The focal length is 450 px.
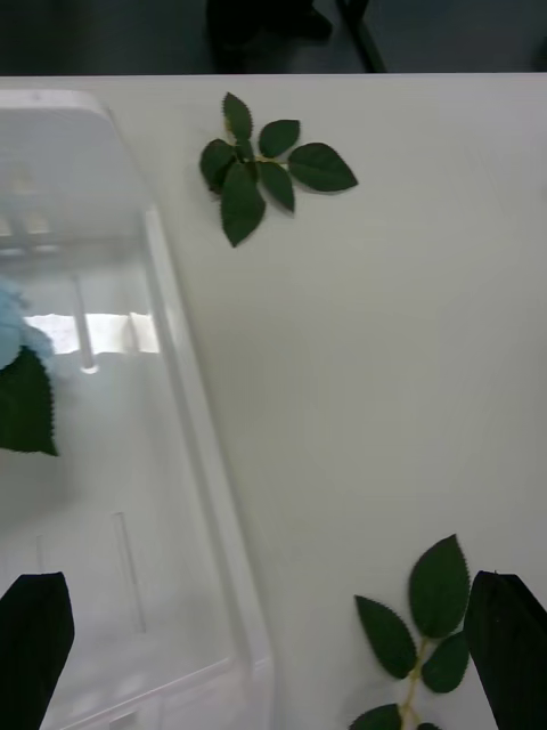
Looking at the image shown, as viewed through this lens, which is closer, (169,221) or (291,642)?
(291,642)

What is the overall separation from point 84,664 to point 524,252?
0.533 meters

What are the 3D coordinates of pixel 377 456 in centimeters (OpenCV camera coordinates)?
(8.6, 7.4, 36.1)

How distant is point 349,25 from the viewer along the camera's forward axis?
171.2 cm

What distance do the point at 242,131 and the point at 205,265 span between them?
0.140m

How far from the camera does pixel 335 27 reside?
5.528ft

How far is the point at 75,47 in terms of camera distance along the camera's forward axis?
1.366 m

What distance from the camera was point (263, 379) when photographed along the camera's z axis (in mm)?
360

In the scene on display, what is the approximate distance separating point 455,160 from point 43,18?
1515 millimetres

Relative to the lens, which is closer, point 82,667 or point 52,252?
point 82,667

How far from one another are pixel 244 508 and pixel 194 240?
22.7 centimetres

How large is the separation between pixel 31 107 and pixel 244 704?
15.14 inches

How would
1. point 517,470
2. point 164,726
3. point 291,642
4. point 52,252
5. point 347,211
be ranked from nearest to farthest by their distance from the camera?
point 164,726 < point 291,642 < point 52,252 < point 517,470 < point 347,211

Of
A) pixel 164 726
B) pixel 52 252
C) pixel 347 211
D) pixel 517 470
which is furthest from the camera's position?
pixel 347 211

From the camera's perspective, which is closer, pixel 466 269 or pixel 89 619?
pixel 89 619

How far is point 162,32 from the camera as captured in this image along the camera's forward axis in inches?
57.28

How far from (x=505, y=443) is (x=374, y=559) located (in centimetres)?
16.2

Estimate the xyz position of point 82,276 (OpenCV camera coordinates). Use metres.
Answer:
(-0.146, -0.069, 0.345)

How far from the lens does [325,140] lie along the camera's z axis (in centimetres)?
46.4

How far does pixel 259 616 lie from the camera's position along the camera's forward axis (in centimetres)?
27.6

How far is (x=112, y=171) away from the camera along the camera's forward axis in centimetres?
30.6

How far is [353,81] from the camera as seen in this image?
50.5 centimetres

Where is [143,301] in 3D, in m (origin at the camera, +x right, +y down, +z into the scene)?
(-0.101, -0.050, 0.353)
